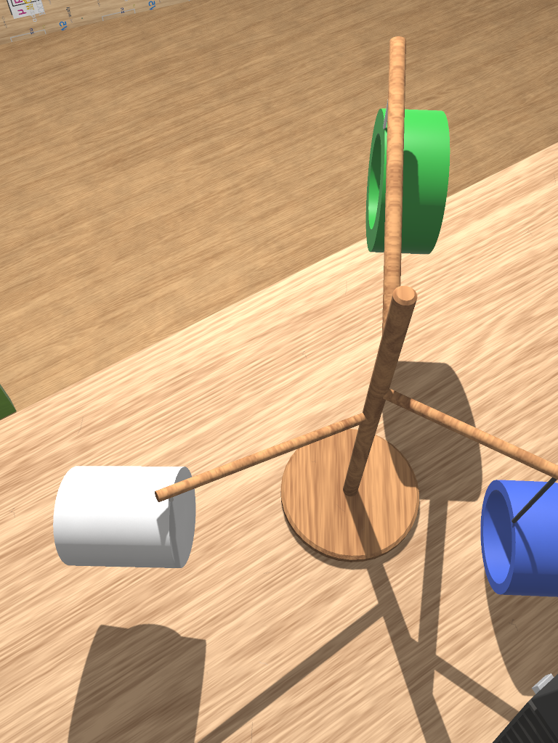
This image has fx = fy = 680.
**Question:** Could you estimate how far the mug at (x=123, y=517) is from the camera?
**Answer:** 18.2 inches

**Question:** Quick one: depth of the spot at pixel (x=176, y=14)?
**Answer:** 91.0 inches

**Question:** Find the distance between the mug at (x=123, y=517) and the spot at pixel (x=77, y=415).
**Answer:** 10.9 inches

